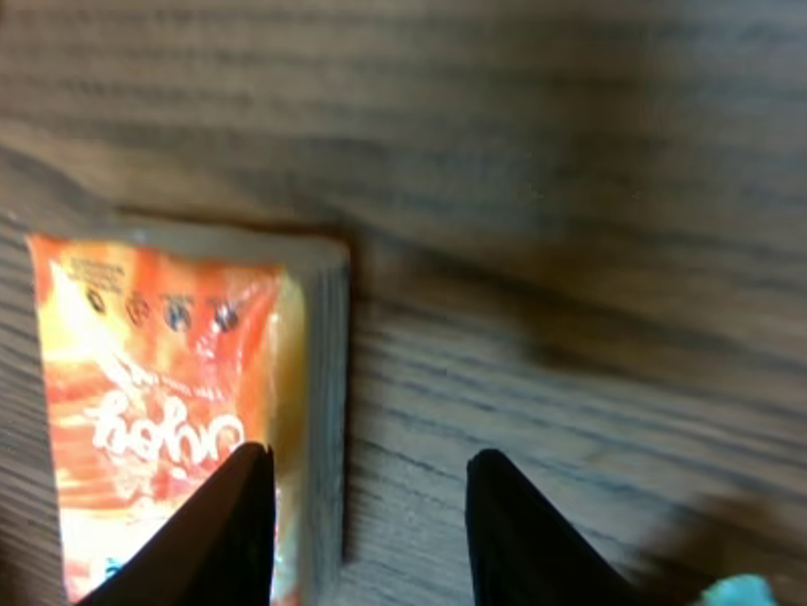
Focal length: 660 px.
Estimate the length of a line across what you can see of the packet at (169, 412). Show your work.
True size: about 5.5 cm
Edges: (50, 410), (341, 416)
Size in the image = sqrt((341 - 50)^2 + (416 - 410)^2) = 291 px
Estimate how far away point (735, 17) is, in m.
0.093
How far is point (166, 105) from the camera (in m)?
0.123
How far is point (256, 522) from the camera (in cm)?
8.2
